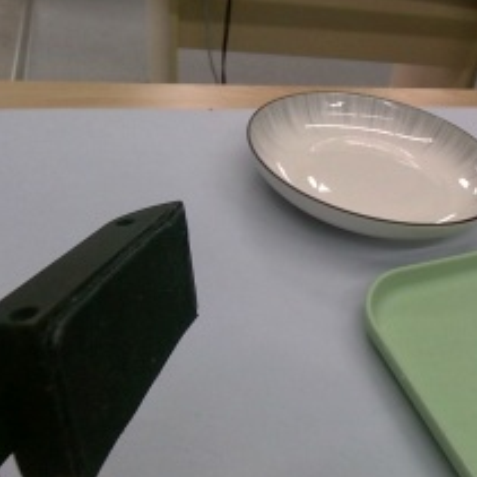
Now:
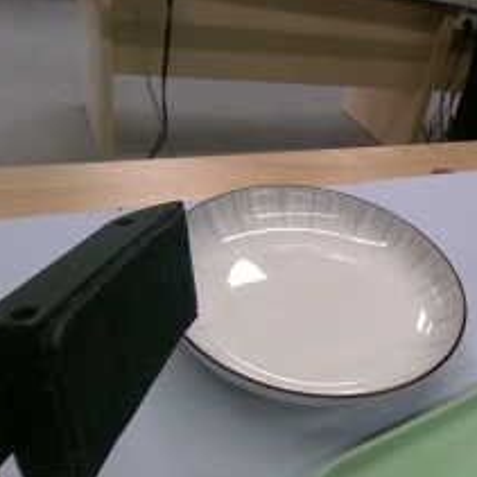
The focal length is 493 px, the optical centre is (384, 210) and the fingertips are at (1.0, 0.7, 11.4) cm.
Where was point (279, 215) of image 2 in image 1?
[343, 116]
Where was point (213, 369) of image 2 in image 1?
[287, 197]
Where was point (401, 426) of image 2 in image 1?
[445, 263]
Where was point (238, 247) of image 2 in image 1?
[309, 135]
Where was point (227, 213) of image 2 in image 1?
[300, 109]
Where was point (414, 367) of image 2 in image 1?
[460, 212]
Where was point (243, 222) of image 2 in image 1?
[312, 118]
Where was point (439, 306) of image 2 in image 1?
out of view
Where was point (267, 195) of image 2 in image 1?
[335, 99]
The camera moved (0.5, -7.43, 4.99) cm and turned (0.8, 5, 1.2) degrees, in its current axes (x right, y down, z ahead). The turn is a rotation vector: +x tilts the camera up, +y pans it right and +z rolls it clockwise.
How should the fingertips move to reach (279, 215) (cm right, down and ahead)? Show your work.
Same point in image 1: (343, 116)
Lens distortion: small
Without the rotation = (343, 116) rotated by (-0.8, -5, -1.2) degrees = (297, 123)
Parallax in y = 123 − 215 = -92 px
Pixels from centre = 123 − 210 = -87 px
Depth = (focal length × move down − pixels from centre × move ahead) ÷ parallax = (493 × (-7.43) − (-87) × 4.99) ÷ (-92) = (-3662.99 − (-434.13)) ÷ (-92) = -3228.86 ÷ (-92) = 35.1 cm
Right of the camera = (x − centre x) × depth ÷ focal length = (279 − 384) × 35.1 ÷ 493 = -7.5 cm
Down from the camera = (y − centre y) × depth ÷ focal length = (215 − 210) × 35.1 ÷ 493 = 0.4 cm
From the fingertips = (right, down, depth) − fingertips = (-7.5, 0.4, 35.1) − (1.0, 0.7, 11.4) = (-8.5, -0.3, 23.7) cm
Would closing now pinch that exact spot? no
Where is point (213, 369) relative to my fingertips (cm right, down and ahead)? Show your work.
Same point in image 1: (287, 197)
Lens distortion: small
Without the rotation = (287, 197) rotated by (-0.8, -5, -1.2) degrees = (241, 206)
Parallax in y = 206 − 369 = -163 px
Pixels from centre = 206 − 210 = -4 px
Depth = (focal length × move down − pixels from centre × move ahead) ÷ parallax = (493 × (-7.43) − (-4) × 4.99) ÷ (-163) = (-3662.99 − (-19.96)) ÷ (-163) = -3643.03 ÷ (-163) = 22.3 cm
Right of the camera = (x − centre x) × depth ÷ focal length = (213 − 384) × 22.3 ÷ 493 = -7.7 cm
Down from the camera = (y − centre y) × depth ÷ focal length = (369 − 210) × 22.3 ÷ 493 = 7.2 cm
From the fingertips = (right, down, depth) − fingertips = (-7.7, 7.2, 22.3) − (1.0, 0.7, 11.4) = (-8.7, 6.5, 10.9) cm
Would closing now pinch that exact spot? no
